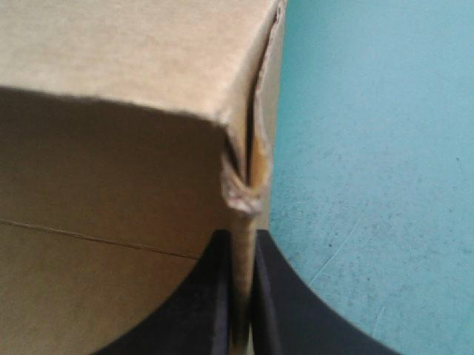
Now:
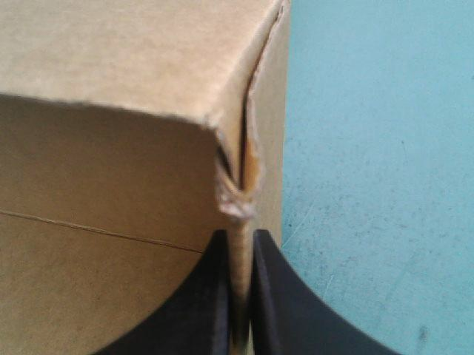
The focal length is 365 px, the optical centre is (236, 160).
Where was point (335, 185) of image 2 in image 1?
[383, 202]
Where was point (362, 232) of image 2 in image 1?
[418, 257]
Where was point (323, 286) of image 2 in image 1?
[372, 320]
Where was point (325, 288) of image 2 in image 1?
[375, 322]
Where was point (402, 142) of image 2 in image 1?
[458, 158]
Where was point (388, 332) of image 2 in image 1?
out of view
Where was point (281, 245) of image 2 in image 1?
[320, 268]
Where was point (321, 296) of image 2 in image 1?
[371, 332]
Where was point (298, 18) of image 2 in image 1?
[335, 38]
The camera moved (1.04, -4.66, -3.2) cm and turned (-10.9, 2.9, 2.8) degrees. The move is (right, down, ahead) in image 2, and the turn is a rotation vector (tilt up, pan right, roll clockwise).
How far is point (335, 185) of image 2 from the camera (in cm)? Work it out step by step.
Same point in image 1: (383, 202)
Lens distortion: small
Corrected for the turn = (383, 202) rotated by (10.9, -2.9, -2.8) degrees = (362, 126)
Disparity in y = 126 − 185 = -59 px
Pixels from centre = 126 − 160 = -34 px
Depth = (focal length × move down − pixels from centre × move ahead) ÷ disparity = (365 × (-4.66) − (-34) × (-3.2)) ÷ (-59) = (-1700.9 − 108.8) ÷ (-59) = -1809.7 ÷ (-59) = 30.7 cm
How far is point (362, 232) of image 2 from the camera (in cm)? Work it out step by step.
Same point in image 1: (418, 257)
Lens distortion: small
Corrected for the turn = (418, 257) rotated by (10.9, -2.9, -2.8) degrees = (393, 176)
Disparity in y = 176 − 232 = -56 px
Pixels from centre = 176 − 160 = 16 px
Depth = (focal length × move down − pixels from centre × move ahead) ÷ disparity = (365 × (-4.66) − 16 × (-3.2)) ÷ (-56) = (-1700.9 − (-51.2)) ÷ (-56) = -1649.7 ÷ (-56) = 29.5 cm
